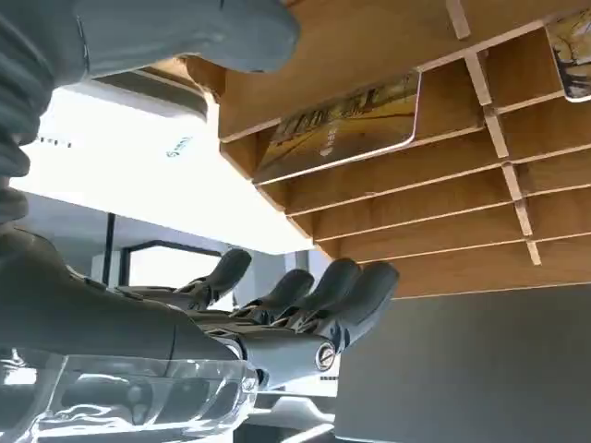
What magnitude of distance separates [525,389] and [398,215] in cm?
17.3

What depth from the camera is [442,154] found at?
0.530ft

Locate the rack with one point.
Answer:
[461,212]

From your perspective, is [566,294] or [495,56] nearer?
[495,56]

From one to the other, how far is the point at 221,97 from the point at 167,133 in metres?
0.107

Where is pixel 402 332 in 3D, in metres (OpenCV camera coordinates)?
(0.088, 0.092, 0.328)

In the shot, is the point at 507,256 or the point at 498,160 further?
the point at 507,256

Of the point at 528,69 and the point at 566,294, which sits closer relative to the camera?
the point at 528,69

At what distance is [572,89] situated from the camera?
0.281 ft

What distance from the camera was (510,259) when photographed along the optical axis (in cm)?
20.4

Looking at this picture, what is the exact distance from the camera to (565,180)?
0.153 meters

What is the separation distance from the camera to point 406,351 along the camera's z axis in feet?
1.043

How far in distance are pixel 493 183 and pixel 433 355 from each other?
183mm

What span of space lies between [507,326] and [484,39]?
9.54 inches

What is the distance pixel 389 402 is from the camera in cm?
30.4

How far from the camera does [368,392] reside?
31.6 cm

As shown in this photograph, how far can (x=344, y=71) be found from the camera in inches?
5.44

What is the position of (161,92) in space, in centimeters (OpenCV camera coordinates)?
(-8.1, -7.8, 24.2)
